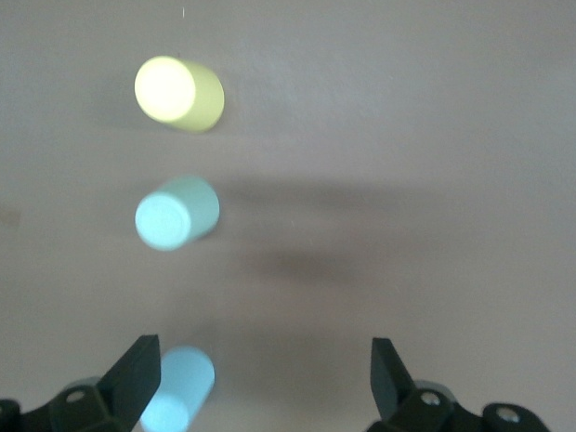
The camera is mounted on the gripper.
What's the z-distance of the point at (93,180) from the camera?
42.7 centimeters.
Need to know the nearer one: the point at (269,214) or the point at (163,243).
The point at (163,243).
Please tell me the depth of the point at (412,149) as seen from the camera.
40.5 centimeters.
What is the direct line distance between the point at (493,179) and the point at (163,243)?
36.8 centimeters.
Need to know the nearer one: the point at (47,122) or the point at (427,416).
The point at (427,416).
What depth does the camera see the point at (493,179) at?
40.8 centimeters.
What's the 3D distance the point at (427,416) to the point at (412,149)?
35.0 centimeters.
